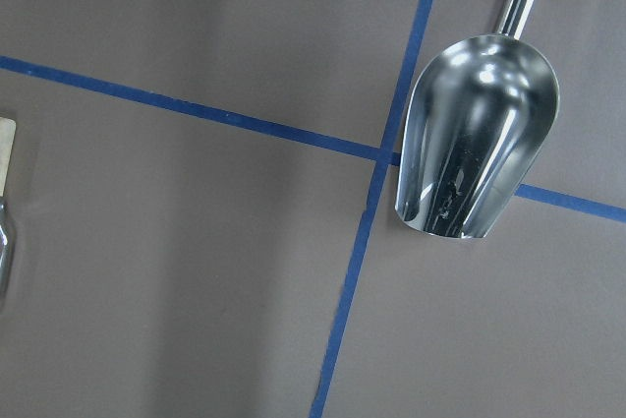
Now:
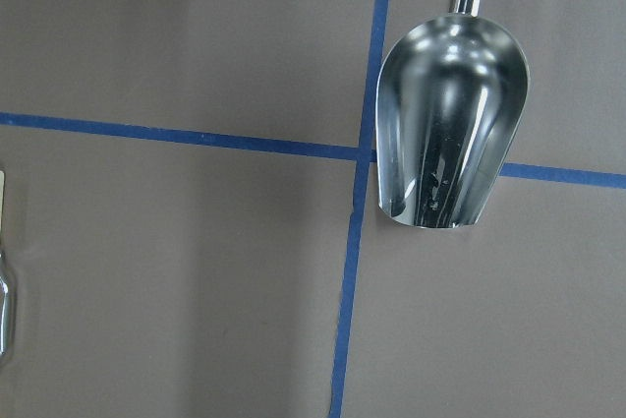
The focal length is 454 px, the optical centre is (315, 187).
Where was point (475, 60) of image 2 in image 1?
[508, 82]
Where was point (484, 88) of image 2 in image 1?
[513, 109]
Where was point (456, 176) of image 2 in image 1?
[472, 190]
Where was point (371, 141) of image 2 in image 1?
[394, 144]
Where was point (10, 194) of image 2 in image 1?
[20, 145]
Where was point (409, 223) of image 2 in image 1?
[419, 228]
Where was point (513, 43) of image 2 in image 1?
[549, 72]
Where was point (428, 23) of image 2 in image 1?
[472, 39]
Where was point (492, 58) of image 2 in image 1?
[526, 83]
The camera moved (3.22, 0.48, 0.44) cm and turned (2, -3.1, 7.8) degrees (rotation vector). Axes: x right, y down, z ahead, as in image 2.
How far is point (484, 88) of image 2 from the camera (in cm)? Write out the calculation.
Same point in image 1: (513, 109)
Lens distortion: small
With the camera's turn undone = (513, 109) rotated by (-2, 3.1, -7.8) degrees = (530, 95)
Shift in x = 530 - 484 = 46 px
Pixels from centre = 530 - 315 = 215 px
Depth = (focal length · move right - pixels from centre · move ahead) / shift = (454 · 3.22 - 215 · 0.44) / 46 = (1461.88 - 94.6) / 46 = 1367.28 / 46 = 29.7 cm
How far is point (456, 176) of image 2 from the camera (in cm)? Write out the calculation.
Same point in image 1: (472, 190)
Lens distortion: small
With the camera's turn undone = (472, 190) rotated by (-2, 3.1, -7.8) degrees = (500, 183)
Shift in x = 500 - 456 = 44 px
Pixels from centre = 500 - 315 = 185 px
Depth = (focal length · move right - pixels from centre · move ahead) / shift = (454 · 3.22 - 185 · 0.44) / 44 = (1461.88 - 81.4) / 44 = 1380.48 / 44 = 31.4 cm
